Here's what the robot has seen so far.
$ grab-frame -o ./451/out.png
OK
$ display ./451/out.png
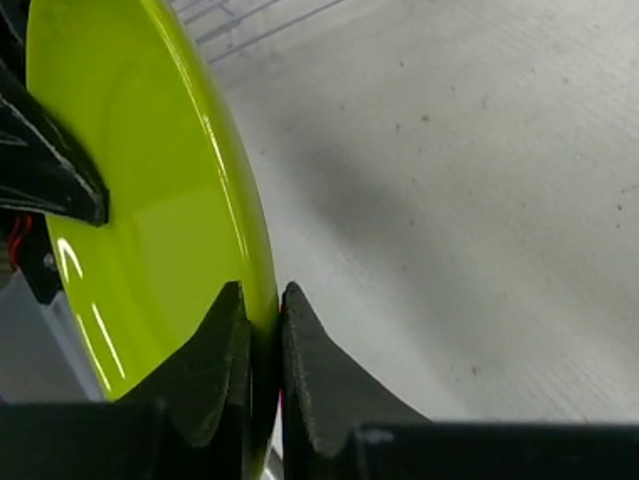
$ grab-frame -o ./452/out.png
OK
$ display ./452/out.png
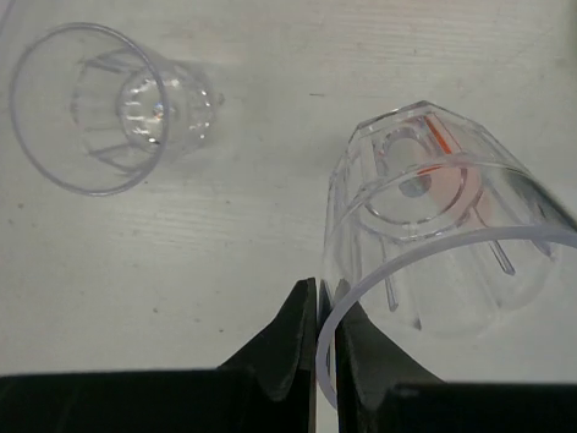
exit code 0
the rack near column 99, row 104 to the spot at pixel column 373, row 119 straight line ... 7.2 inches
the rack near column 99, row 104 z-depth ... 13.1 inches
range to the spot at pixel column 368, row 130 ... 11.8 inches
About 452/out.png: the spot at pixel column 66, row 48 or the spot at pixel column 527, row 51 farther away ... The spot at pixel column 66, row 48
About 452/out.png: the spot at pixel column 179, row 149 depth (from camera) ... 13.0 inches
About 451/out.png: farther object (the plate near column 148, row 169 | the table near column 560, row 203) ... The table
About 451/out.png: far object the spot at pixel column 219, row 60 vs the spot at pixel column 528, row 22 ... The spot at pixel column 219, row 60
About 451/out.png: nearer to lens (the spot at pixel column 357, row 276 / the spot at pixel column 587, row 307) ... The spot at pixel column 587, row 307
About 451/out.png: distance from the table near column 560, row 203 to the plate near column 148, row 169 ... 7.4 inches
